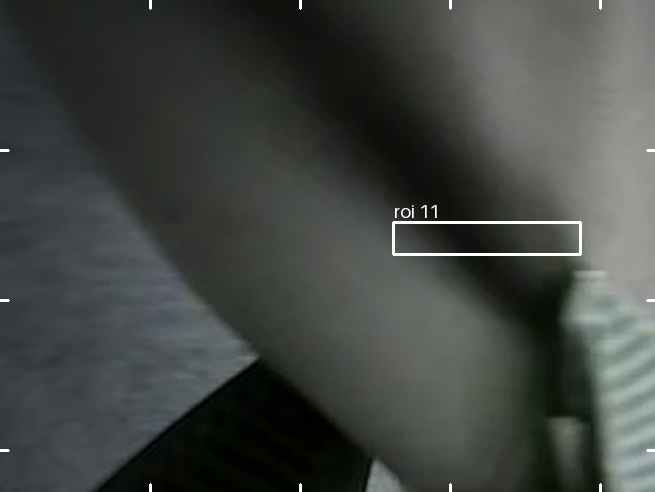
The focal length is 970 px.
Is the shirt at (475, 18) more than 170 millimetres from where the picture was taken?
Nope.
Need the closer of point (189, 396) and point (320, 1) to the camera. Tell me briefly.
Point (320, 1) is closer to the camera.
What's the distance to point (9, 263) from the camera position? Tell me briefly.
About 141 millimetres from the camera.
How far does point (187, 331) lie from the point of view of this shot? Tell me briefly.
150 millimetres, roughly.
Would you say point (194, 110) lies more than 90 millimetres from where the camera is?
Yep.
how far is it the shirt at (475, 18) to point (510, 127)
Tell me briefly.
Approximately 14 millimetres.
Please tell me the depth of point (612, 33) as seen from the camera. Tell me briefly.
Roughly 113 millimetres.
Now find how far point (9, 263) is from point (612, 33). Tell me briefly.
They're about 87 millimetres apart.
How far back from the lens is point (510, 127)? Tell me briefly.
Approximately 117 millimetres.
